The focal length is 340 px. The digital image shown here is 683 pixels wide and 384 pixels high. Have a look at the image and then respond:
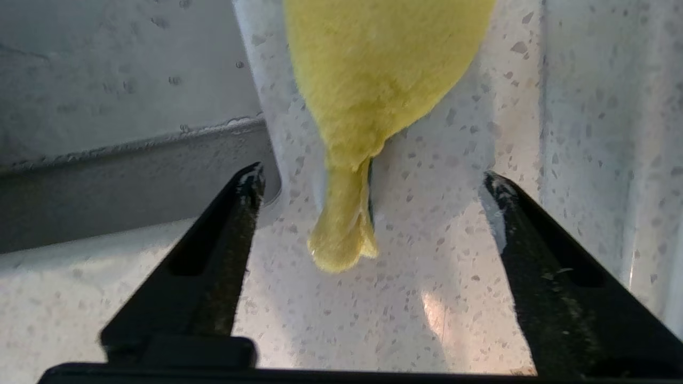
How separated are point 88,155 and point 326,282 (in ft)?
1.012

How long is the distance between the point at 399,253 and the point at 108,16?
33.5 centimetres

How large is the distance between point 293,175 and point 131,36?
28.2cm

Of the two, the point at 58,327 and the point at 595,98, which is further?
the point at 58,327

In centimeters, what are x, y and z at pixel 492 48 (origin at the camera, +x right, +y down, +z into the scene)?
(5.0, -4.8, 11.3)

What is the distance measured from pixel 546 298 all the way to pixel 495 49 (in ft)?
0.263

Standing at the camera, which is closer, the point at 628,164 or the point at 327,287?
the point at 628,164

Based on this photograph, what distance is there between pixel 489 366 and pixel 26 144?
0.433 metres

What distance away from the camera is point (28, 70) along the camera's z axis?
12.36 inches

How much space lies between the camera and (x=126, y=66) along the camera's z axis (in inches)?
12.37

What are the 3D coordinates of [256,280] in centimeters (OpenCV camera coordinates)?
(-3.6, 3.6, 14.3)

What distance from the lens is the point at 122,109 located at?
323 mm

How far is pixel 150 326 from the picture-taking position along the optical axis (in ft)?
0.208

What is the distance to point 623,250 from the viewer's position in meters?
0.097

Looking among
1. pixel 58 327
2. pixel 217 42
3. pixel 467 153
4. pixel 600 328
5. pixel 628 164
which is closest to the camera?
pixel 600 328

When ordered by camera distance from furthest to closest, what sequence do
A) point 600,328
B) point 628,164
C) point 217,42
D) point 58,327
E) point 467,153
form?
point 217,42 → point 58,327 → point 467,153 → point 628,164 → point 600,328

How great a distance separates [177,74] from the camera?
1.038ft

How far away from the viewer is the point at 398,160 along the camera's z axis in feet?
0.415

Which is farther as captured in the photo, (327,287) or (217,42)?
(217,42)

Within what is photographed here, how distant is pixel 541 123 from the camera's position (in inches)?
4.81

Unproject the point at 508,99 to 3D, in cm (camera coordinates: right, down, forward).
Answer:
(5.7, -3.3, 11.9)

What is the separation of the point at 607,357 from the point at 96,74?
40.1 cm

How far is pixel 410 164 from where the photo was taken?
12.7 cm
